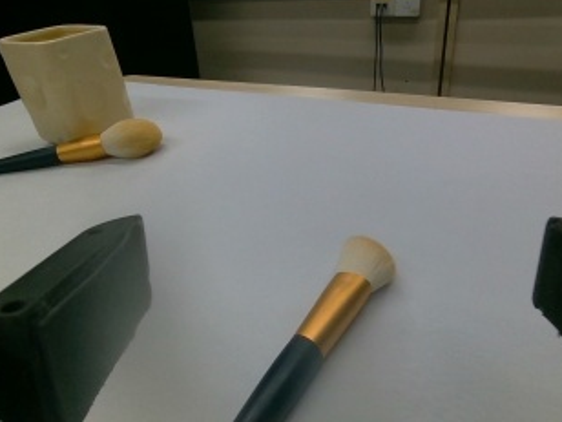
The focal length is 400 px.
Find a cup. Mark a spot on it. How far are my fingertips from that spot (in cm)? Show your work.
Where the fingertips would meet: at (335, 225), depth ≈ 11.2 cm
Cup: at (64, 70), depth ≈ 36.8 cm
Forward = object depth - fingertip depth = 36.8 - 11.2 = 25.6 cm
Right of the fingertips ≈ -23.2 cm
Down from the fingertips ≈ -13.0 cm
Straight-line distance = sqrt(forward^2 + right^2 + down^2) = sqrt(25.6^2 + (-23.2)^2 + (-13.0)^2) = 36.9 cm
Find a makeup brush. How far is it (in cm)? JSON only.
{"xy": [365, 267], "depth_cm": 20.8}
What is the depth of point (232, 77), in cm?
176.2
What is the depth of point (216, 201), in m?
0.308
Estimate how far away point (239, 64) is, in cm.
171.5
